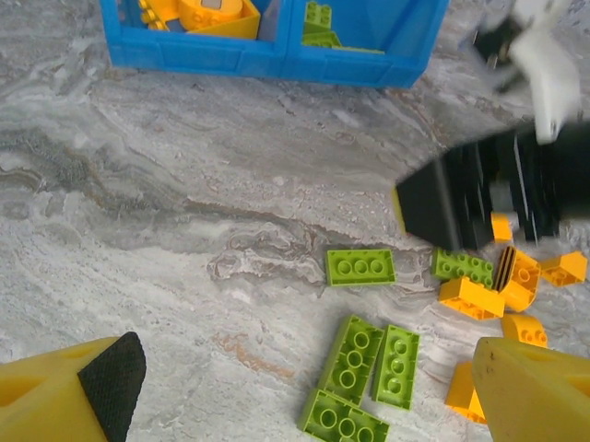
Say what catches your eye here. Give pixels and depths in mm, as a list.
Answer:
- orange bricks [484,296]: 329 mm
- bin [277,41]: 323 mm

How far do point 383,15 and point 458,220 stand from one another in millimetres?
336

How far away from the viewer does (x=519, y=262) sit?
368 millimetres

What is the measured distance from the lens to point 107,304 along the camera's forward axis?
0.27 m

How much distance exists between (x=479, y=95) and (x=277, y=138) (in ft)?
0.96

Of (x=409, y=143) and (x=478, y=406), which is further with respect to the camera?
(x=409, y=143)

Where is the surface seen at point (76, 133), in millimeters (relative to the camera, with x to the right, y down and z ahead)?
(-196, -78, 313)

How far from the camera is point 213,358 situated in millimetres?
281

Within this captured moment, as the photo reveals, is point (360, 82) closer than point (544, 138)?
No

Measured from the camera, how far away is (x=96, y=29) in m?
0.35

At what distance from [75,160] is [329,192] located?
0.23 m

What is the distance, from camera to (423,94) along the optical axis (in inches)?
17.52

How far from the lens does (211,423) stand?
10.44 inches

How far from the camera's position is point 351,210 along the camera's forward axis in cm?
36.0

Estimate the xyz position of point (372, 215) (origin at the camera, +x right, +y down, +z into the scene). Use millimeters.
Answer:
(74, -6, 364)

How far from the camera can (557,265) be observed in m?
0.37

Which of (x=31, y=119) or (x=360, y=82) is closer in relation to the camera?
(x=31, y=119)

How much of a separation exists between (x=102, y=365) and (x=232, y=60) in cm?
31.3
